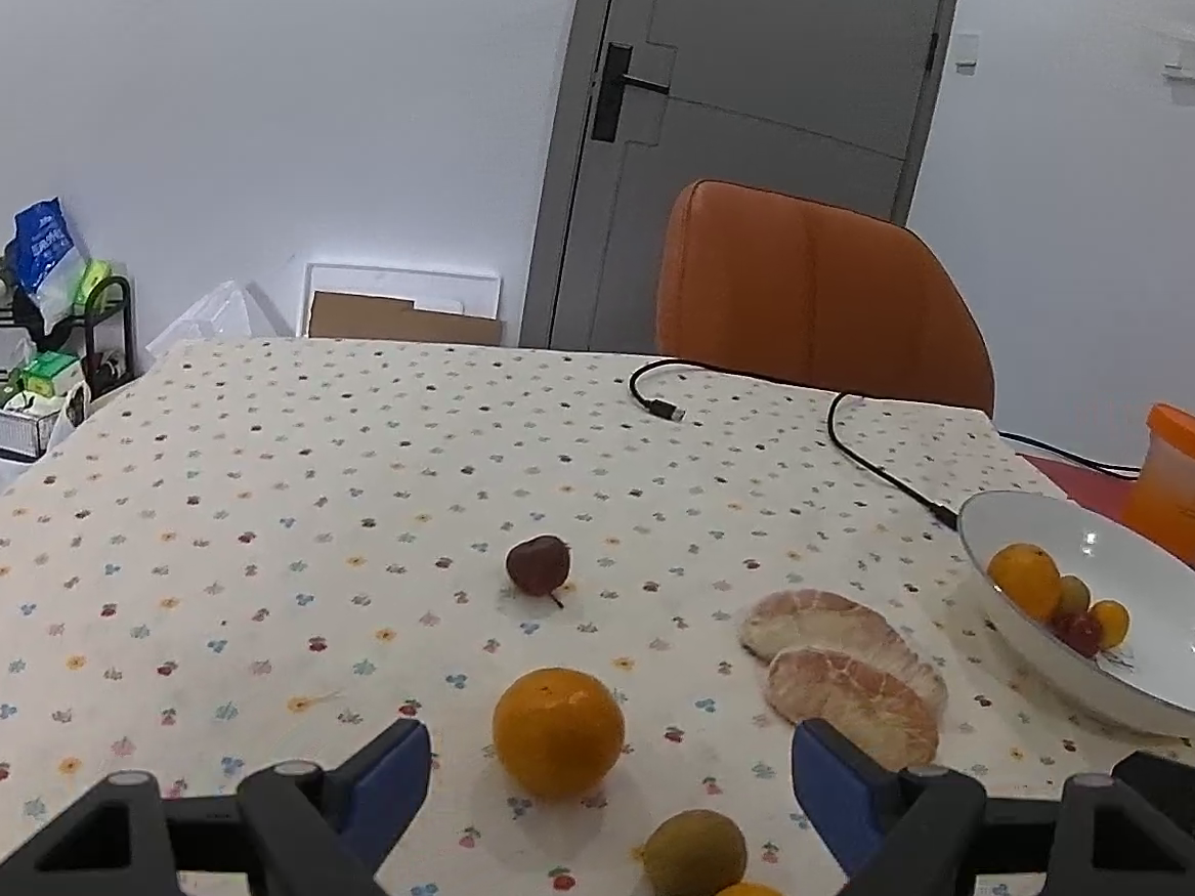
The arm nudges the orange @ 557,720 directly toward the orange-lidded jar. In which image direction does the orange @ 557,720 move, right or left?
Right
If the orange-lidded jar and the green fruit @ 693,854 swapped places, would the orange-lidded jar end up closer to the camera than it is now?
Yes
If the gripper always grabs whichever remaining object is closest to the camera, would it grab the orange @ 557,720 later than the orange-lidded jar?
No
After a horizontal flip of the image, would the brown fruit @ 540,563 sit on the left side of the orange-lidded jar?
No
If a point cloud filter discards everything beyond a cutoff distance, which of the brown fruit @ 540,563 or the green fruit @ 693,854 could survive while the other is cut?
The green fruit
Of two statements, 'the white plate @ 1188,670 is left of the centre' and 'the white plate @ 1188,670 is right of the centre', which is true, the first or the second?
The second
